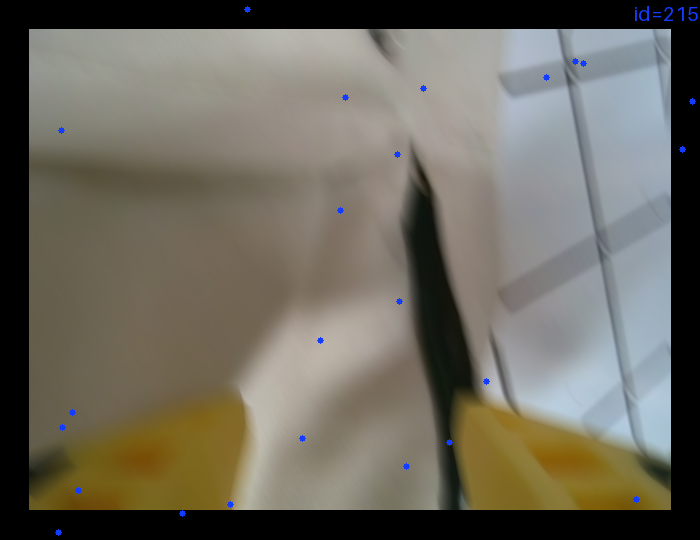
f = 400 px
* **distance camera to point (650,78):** 25.4 cm
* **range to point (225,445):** 8.0 cm
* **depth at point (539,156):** 20.6 cm
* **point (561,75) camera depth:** 21.2 cm
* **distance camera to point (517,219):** 20.0 cm
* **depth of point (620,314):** 24.7 cm
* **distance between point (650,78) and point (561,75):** 9.2 cm
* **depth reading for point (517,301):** 20.2 cm
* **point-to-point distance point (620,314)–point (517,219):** 11.1 cm
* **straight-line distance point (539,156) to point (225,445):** 20.1 cm
